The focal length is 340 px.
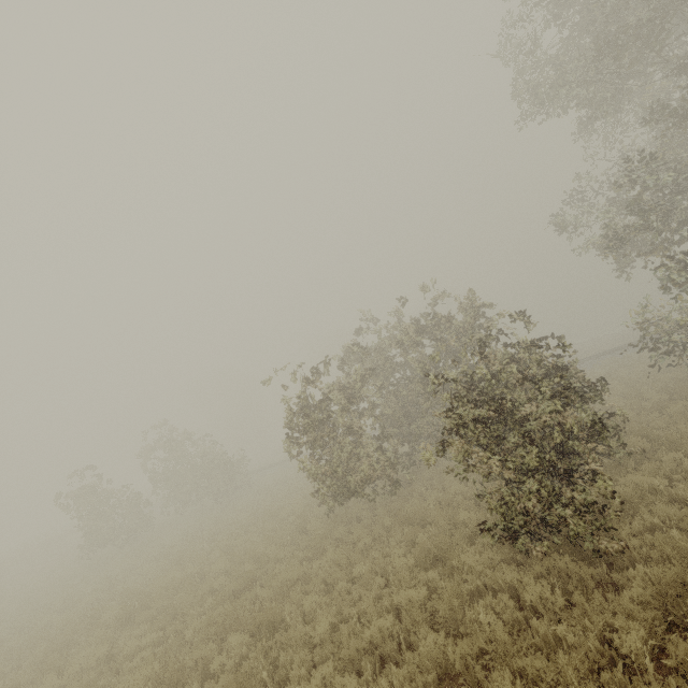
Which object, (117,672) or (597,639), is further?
(117,672)

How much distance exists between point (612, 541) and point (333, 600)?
17.6 feet

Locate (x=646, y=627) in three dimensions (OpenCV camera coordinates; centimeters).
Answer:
(384, 359, 436)

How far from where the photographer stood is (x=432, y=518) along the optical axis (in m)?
9.97

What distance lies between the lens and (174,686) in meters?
6.60

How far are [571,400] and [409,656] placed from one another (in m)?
5.39

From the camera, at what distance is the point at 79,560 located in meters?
22.4

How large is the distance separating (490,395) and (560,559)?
10.8 feet

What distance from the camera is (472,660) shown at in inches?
199

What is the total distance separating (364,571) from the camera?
811cm

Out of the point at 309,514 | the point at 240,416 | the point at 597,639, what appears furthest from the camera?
the point at 240,416

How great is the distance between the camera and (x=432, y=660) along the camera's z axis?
5219mm

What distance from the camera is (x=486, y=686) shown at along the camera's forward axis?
4473 mm

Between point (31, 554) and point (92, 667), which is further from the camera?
point (31, 554)

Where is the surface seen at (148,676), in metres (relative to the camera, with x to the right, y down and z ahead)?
(-3.91, 6.66, 6.89)

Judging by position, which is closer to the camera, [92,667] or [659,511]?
[659,511]

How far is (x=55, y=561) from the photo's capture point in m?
25.5

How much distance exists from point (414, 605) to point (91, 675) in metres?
7.94

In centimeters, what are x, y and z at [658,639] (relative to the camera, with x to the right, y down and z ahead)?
(395, 371, 432)

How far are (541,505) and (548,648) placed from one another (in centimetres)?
200

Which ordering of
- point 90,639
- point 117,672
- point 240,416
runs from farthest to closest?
point 240,416 → point 90,639 → point 117,672

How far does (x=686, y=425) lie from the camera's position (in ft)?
30.8
